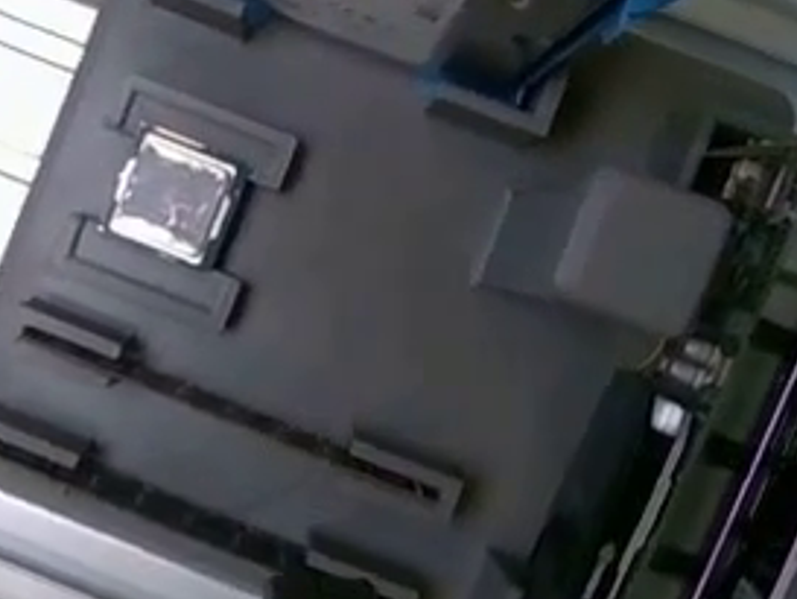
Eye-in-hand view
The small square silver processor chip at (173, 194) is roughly 0.036 meters across.
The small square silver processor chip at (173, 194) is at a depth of 0.355 meters.
